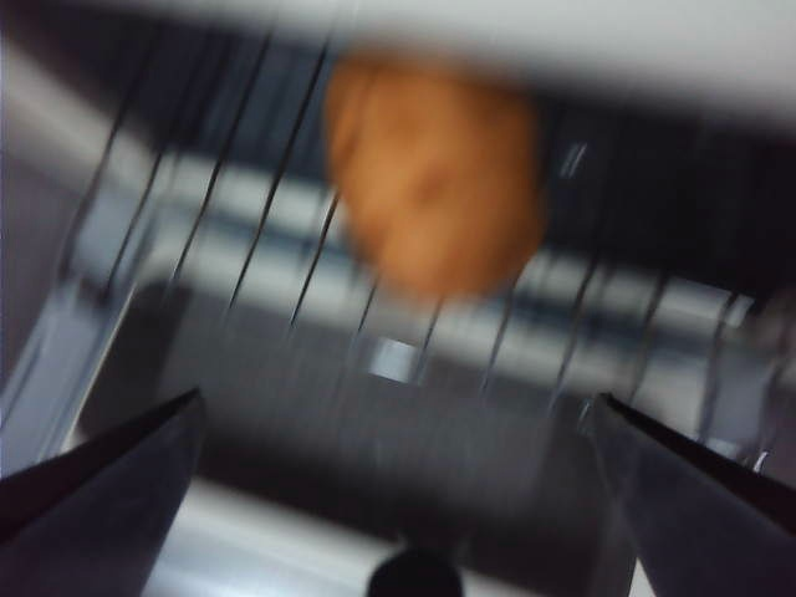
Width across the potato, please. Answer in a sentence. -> I'd put it at 6cm.
